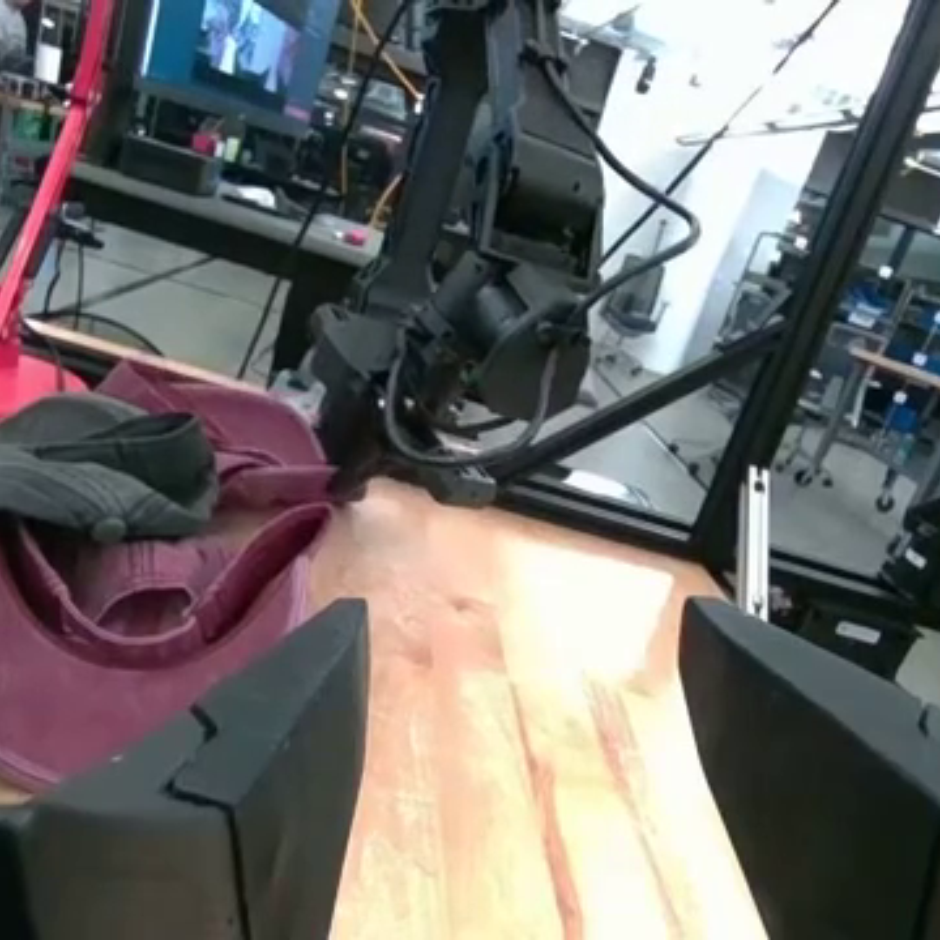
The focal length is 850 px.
Which of the image's two halves, right or left, should you print if you want the maroon hat seen at <84, 635> in the print?

left

Relative to the maroon hat seen at <84, 635>, is a rightward gripper move in the camera view a move away from or toward it?

away from

